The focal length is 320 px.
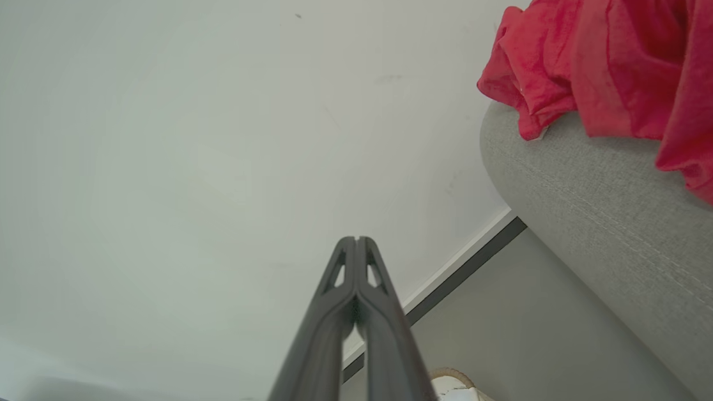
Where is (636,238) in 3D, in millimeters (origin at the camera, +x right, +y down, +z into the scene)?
(182, 24, 193)

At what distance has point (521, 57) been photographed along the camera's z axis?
0.266m

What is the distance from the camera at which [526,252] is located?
636 millimetres

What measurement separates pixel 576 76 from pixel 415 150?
36.1cm

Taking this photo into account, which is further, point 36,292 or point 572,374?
point 36,292

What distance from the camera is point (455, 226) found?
0.655 meters

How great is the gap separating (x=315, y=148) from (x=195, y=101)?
20.6 cm

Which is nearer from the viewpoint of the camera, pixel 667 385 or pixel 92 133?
pixel 667 385

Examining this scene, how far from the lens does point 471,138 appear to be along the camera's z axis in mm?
575

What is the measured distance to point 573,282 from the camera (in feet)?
1.717

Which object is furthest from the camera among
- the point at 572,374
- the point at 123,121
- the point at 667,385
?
the point at 123,121

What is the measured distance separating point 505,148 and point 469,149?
235 millimetres

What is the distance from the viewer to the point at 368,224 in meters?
0.638

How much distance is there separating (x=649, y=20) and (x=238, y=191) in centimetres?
57.7

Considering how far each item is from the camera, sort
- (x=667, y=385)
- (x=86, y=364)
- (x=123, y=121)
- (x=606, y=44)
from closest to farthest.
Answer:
(x=606, y=44), (x=667, y=385), (x=123, y=121), (x=86, y=364)

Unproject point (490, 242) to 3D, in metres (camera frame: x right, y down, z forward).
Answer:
(0.290, 0.092, 0.666)

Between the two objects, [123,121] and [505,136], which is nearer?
[505,136]

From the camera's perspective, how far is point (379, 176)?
594mm

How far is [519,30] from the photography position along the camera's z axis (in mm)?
271

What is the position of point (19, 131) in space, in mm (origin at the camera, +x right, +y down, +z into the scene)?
(-575, -118, 511)

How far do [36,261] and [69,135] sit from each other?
0.322 m

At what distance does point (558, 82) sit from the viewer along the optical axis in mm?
246

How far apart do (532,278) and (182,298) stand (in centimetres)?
75.4
